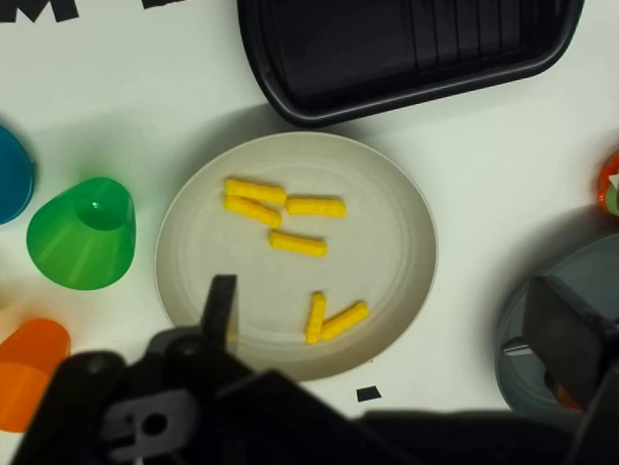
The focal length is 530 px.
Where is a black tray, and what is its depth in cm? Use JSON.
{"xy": [411, 35], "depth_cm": 41.5}
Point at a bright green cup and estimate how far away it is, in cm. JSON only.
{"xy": [85, 245], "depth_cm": 44.3}
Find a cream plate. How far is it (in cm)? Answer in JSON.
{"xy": [389, 252], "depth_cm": 49.2}
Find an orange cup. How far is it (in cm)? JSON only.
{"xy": [15, 375], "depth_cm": 44.3}
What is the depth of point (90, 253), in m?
0.438
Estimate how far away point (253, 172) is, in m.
0.449
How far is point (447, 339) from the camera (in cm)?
55.0
